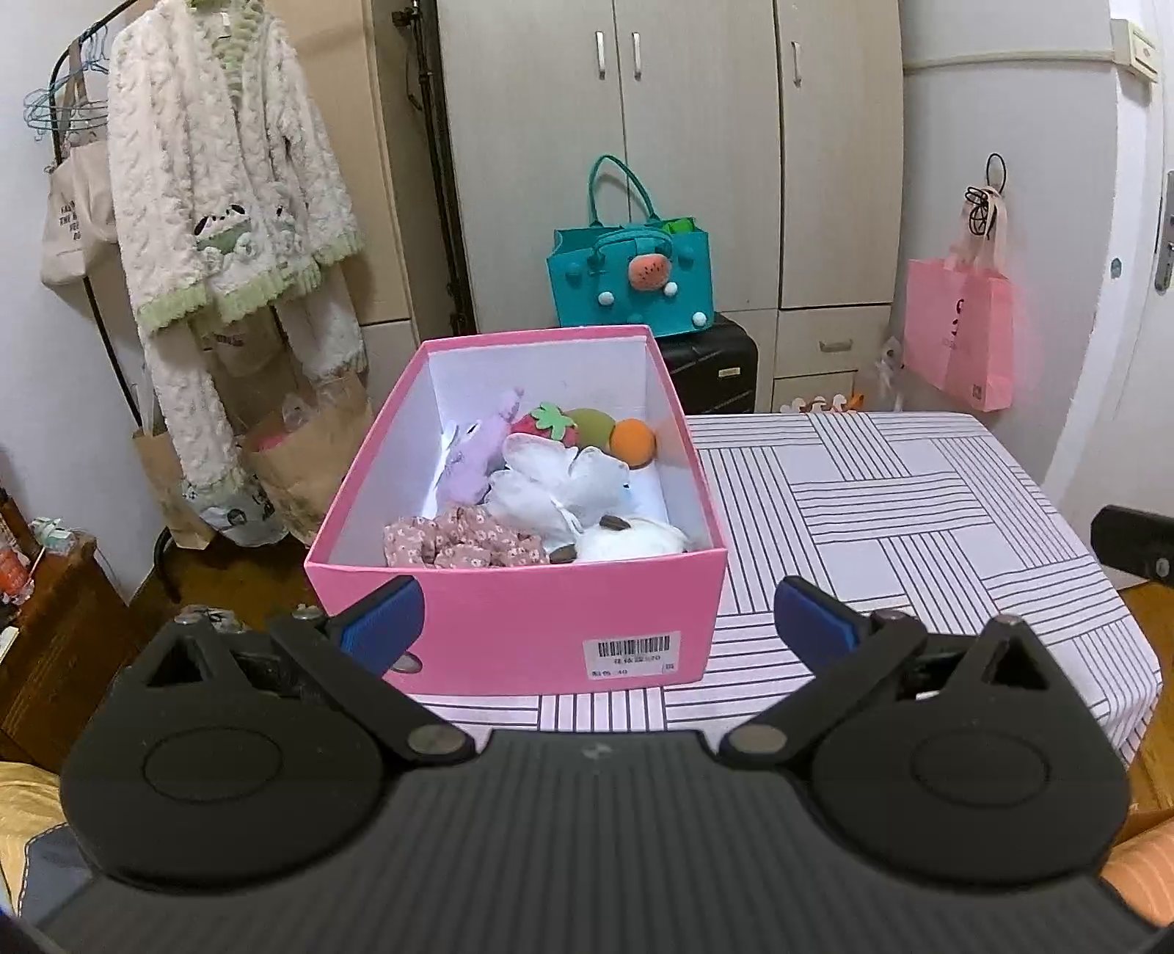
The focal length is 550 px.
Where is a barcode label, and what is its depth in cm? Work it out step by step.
Pixel: (642, 654)
Edges: (584, 661), (679, 652)
Size in the image = sqrt((679 - 584)^2 + (661 - 652)^2) = 95 px
Actual size ≈ 4.9 cm
Distance from the camera = focal length * actual size / size in the image = 550 * 4.9 / 95 = 28.4 cm
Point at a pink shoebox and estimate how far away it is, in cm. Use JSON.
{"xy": [523, 630], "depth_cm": 25.6}
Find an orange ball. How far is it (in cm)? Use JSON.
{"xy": [633, 442], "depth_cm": 46.1}
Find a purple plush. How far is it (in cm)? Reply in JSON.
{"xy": [475, 455], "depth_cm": 42.2}
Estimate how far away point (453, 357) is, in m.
0.475
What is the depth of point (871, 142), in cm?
100.5
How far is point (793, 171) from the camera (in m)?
1.039
